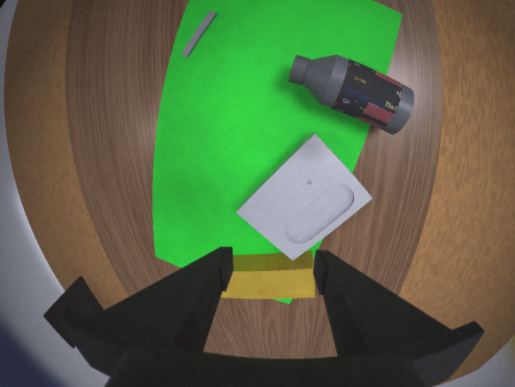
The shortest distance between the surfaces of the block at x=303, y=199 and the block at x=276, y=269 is 0.2 in.
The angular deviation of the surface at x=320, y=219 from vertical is 90 deg.
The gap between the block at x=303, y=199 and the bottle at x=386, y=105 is 1.2 in.
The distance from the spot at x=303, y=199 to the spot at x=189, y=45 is 9.3 in.
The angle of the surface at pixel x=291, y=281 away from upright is 90 deg.
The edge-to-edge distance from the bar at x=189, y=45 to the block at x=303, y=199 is 7.1 in.
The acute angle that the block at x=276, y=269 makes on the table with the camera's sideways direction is 12 deg.
